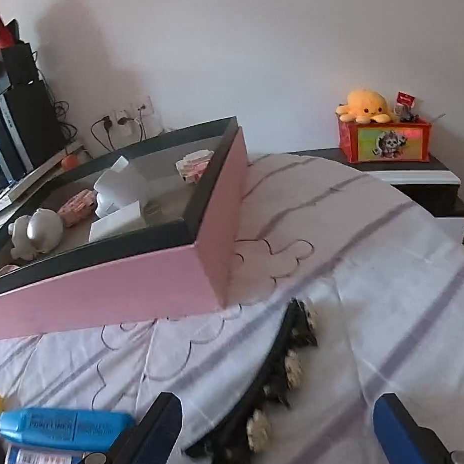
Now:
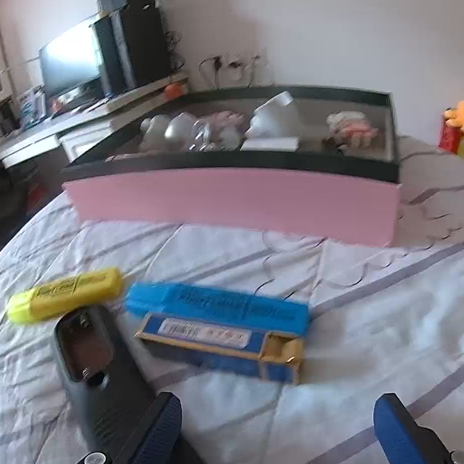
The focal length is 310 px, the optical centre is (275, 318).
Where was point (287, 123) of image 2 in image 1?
[129, 189]
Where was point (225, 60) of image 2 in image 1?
[114, 118]
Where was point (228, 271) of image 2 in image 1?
[72, 382]
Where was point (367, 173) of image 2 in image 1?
[156, 244]
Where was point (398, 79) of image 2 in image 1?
[283, 91]
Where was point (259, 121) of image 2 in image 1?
[102, 197]
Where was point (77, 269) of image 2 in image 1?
out of view
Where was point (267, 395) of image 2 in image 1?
out of view
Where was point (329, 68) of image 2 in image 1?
[213, 100]
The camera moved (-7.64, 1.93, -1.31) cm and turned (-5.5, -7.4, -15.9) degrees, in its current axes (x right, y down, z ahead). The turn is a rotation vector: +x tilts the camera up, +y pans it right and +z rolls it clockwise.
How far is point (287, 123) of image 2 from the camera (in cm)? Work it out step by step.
In image 1: (129, 189)
Lens distortion: too large to triangulate
Depth by eye ≈ 25.4 cm
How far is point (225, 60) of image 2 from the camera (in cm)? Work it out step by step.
In image 1: (114, 118)
Lens distortion: too large to triangulate
Depth by eye ≈ 95.1 cm
